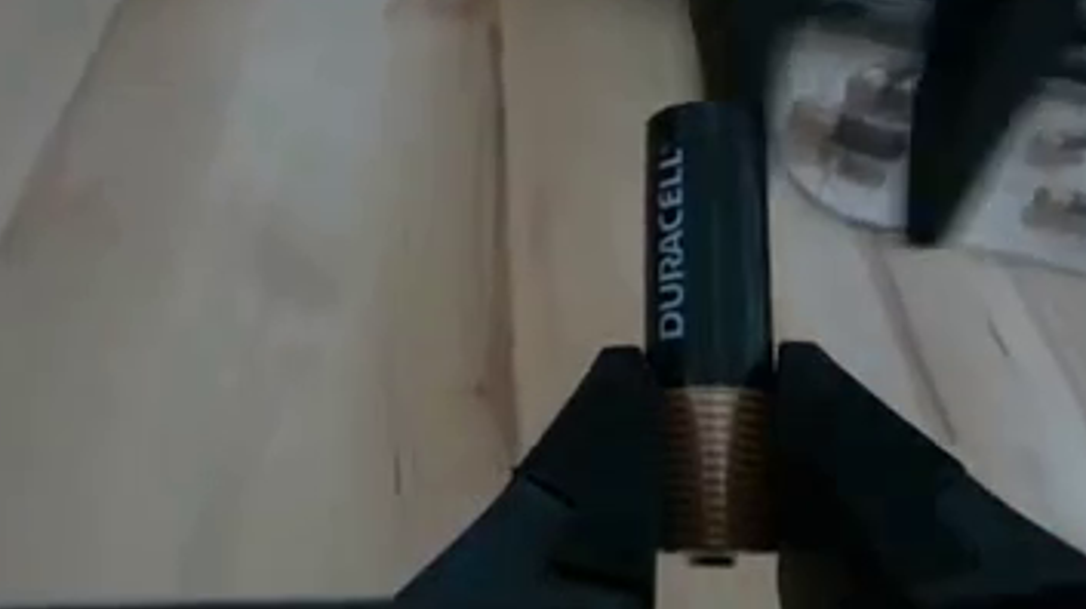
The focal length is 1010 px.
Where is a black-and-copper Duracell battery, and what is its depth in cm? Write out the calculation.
Position in the image: (709, 346)
Endpoints: (709, 103), (709, 561)
Apparent size = 561 - 103 = 458 px
True size ≈ 4.9 cm
Depth = focal length × true size / apparent size = 1010 × 4.9 / 458 = 10.8 cm
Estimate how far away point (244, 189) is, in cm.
30.0
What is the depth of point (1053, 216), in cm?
44.1
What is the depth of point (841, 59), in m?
0.470
